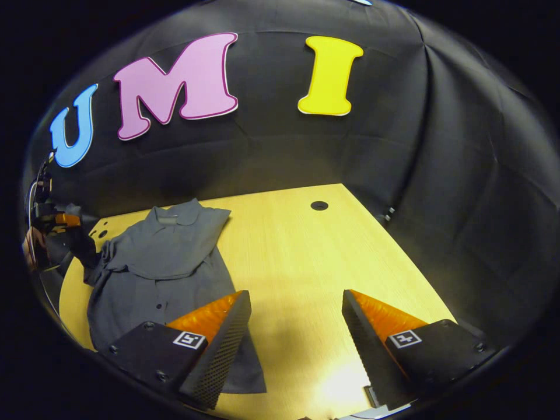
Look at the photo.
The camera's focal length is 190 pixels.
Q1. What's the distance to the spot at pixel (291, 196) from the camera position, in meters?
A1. 0.649 meters.

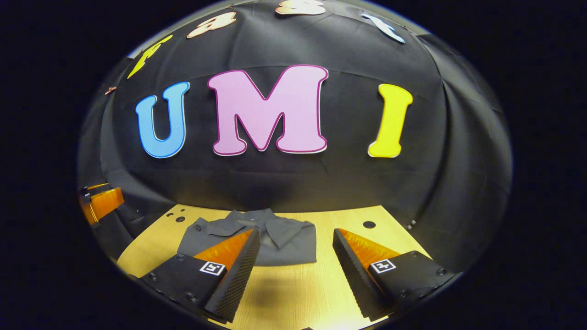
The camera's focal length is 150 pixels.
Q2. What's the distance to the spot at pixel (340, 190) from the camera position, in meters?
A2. 0.568 meters.

